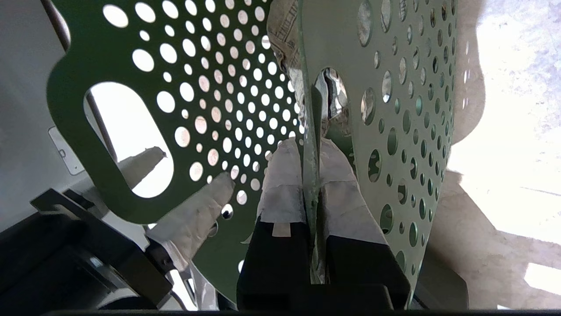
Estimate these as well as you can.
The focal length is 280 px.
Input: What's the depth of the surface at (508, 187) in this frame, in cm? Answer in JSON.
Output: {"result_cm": 40.9}
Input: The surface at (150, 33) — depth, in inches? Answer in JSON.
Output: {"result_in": 7.0}
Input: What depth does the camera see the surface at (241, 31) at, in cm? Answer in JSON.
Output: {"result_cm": 23.6}
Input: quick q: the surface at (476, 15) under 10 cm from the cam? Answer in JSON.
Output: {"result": false}
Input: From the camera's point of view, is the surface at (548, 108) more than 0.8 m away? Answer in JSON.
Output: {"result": false}
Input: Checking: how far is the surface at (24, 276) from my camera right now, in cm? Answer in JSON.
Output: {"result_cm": 14.4}
